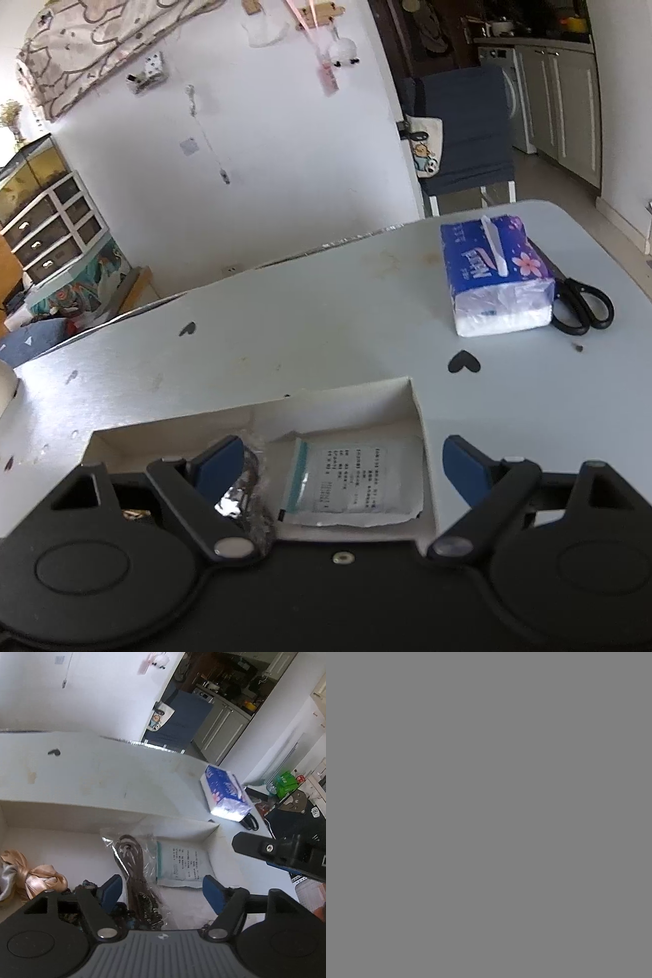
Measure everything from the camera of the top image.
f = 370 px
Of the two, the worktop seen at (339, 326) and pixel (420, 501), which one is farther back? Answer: worktop seen at (339, 326)
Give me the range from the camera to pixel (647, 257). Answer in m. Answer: 1.195
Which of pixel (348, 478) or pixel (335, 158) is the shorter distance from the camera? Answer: pixel (348, 478)
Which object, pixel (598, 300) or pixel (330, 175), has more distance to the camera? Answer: pixel (330, 175)
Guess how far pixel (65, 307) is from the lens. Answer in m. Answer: 1.133
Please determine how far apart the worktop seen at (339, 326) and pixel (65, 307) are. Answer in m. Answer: 1.231
